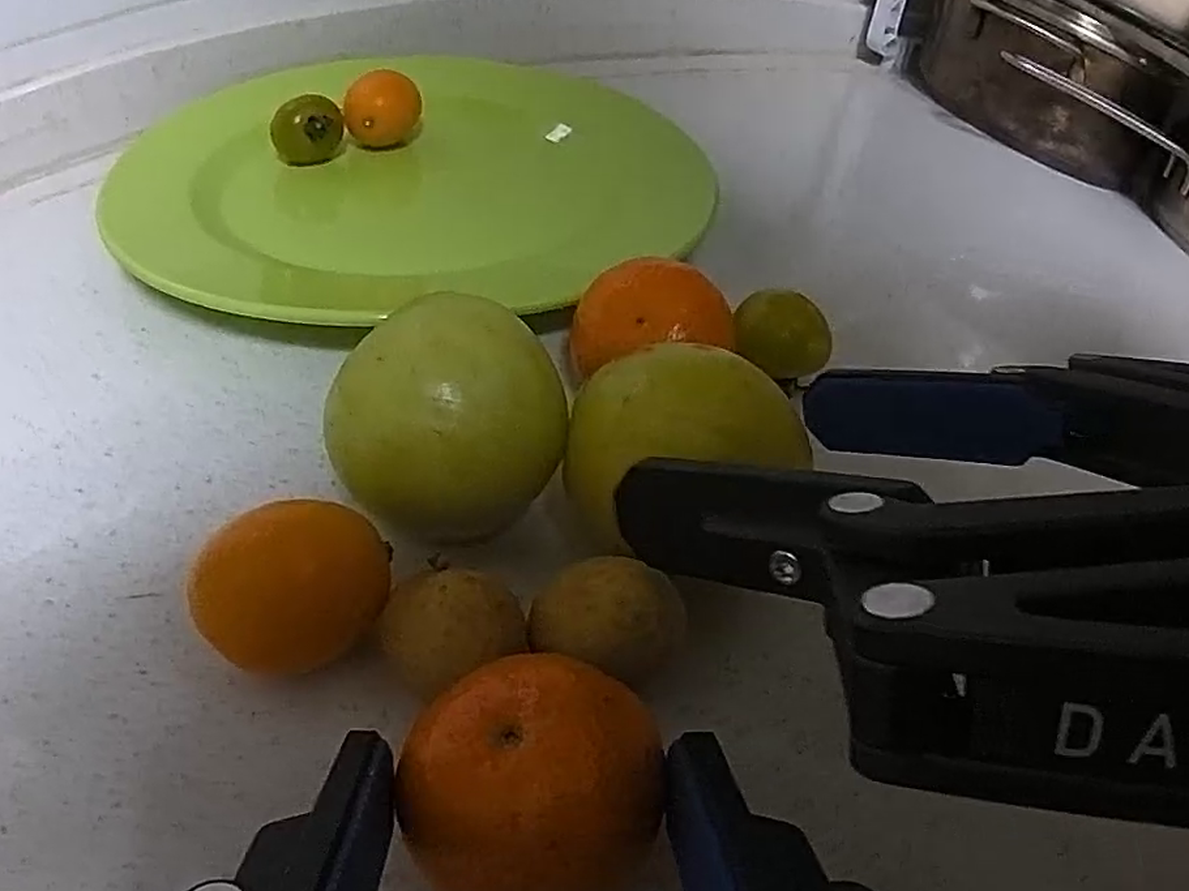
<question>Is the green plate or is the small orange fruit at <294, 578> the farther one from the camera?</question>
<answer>The green plate</answer>
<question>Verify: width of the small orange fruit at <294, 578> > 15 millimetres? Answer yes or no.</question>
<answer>Yes</answer>
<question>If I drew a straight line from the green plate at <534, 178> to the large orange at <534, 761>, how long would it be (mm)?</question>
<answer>241 millimetres</answer>
